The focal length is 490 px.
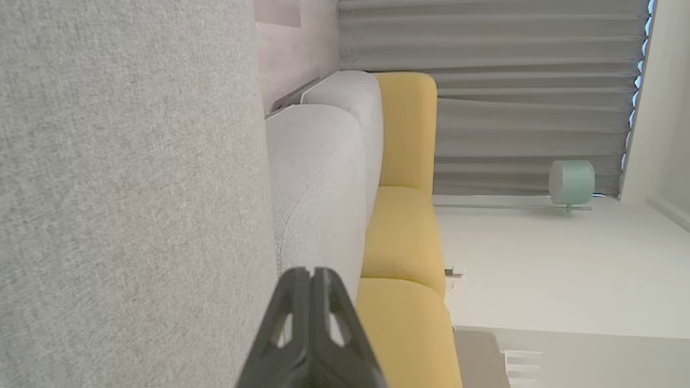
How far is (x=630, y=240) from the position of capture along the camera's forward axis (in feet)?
9.752

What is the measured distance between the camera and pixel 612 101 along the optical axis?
361.1 cm

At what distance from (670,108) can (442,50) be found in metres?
1.585

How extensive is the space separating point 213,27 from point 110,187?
13.6 centimetres

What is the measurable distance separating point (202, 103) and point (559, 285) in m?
2.461

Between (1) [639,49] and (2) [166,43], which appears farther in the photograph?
(1) [639,49]

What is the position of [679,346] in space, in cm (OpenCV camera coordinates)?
(132.8, 60.6, 196.9)

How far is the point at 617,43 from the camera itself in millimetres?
3510

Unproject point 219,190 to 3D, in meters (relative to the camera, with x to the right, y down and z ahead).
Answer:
(-0.070, -0.002, 0.272)

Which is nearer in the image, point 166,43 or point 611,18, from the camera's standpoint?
point 166,43

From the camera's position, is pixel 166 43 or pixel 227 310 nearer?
pixel 166 43

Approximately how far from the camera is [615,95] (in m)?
3.599

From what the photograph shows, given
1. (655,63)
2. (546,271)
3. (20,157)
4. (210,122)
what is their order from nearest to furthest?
(20,157)
(210,122)
(546,271)
(655,63)

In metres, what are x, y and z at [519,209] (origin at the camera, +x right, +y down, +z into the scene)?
(1.217, 0.116, 3.542)

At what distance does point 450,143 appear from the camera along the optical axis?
3.792 metres

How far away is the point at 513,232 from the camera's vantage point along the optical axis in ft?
10.179

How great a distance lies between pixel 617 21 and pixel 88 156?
3.971 metres

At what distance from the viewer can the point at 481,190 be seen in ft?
12.680

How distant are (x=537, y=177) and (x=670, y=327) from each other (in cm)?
186.9

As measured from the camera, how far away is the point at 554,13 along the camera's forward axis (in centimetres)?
348.8

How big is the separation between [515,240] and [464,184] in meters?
0.966

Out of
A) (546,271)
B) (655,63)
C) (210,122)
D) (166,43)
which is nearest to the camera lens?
(166,43)

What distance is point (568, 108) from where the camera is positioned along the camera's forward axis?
3650 millimetres
